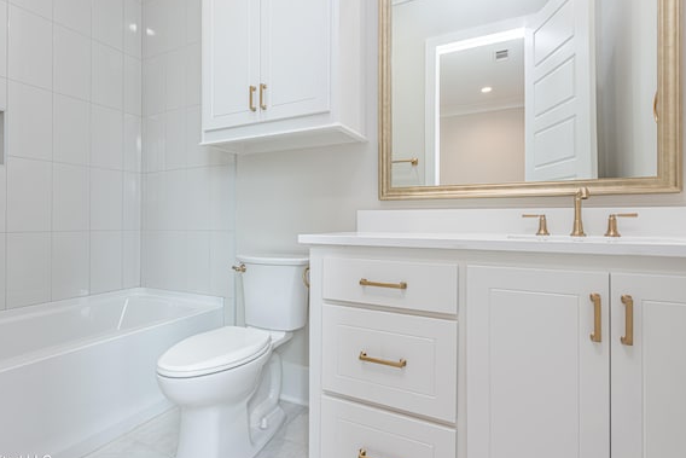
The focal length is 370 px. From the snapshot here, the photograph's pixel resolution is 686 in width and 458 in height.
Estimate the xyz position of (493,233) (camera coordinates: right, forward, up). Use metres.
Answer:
(0.57, 1.40, -0.02)

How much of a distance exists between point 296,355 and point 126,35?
2.33 metres

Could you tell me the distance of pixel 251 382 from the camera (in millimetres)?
1404

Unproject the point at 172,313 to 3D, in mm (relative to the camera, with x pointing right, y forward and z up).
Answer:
(-1058, 2230, -522)

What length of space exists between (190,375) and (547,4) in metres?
1.84

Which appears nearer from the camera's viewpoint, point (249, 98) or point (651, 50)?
point (651, 50)

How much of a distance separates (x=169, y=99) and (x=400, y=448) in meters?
2.35

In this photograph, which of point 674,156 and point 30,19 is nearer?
point 674,156

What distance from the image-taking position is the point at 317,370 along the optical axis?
1221 millimetres

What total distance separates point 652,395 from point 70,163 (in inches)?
107

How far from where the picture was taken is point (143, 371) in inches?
68.2

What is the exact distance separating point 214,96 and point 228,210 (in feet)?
2.24

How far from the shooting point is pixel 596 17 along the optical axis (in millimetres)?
1305

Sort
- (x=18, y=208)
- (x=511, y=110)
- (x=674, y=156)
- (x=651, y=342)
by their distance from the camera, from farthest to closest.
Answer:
(x=18, y=208) > (x=511, y=110) > (x=674, y=156) > (x=651, y=342)

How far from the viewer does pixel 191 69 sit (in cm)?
225

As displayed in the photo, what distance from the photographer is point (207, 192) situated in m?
2.22

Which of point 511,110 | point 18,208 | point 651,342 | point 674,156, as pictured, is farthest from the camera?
point 18,208

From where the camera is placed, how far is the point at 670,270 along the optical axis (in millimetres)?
821

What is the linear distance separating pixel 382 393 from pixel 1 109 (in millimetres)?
2271

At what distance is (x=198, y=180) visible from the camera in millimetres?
2250

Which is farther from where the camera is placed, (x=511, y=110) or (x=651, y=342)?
(x=511, y=110)

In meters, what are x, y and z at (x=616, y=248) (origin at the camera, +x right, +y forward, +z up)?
(0.61, 0.84, -0.04)

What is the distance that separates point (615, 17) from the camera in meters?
1.29
